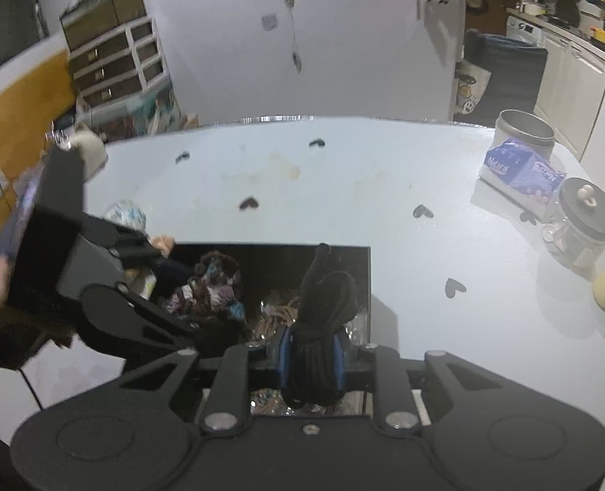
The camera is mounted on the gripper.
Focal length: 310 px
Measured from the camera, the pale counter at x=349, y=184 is 42 centimetres away.
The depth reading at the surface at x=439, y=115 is 106 centimetres.
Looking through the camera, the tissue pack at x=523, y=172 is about 33 centimetres away.
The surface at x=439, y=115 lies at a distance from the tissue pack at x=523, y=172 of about 88 centimetres.
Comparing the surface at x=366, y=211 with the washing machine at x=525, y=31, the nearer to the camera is the surface at x=366, y=211.
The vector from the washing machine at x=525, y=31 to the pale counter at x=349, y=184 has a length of 267 centimetres.
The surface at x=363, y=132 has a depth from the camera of 51 centimetres.
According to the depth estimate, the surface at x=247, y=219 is 40 centimetres from the camera.
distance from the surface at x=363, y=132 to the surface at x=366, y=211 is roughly 20 centimetres
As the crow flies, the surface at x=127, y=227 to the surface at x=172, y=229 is 16 centimetres.
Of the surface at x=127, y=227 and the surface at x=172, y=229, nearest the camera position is the surface at x=127, y=227.
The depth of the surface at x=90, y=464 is 3 centimetres.
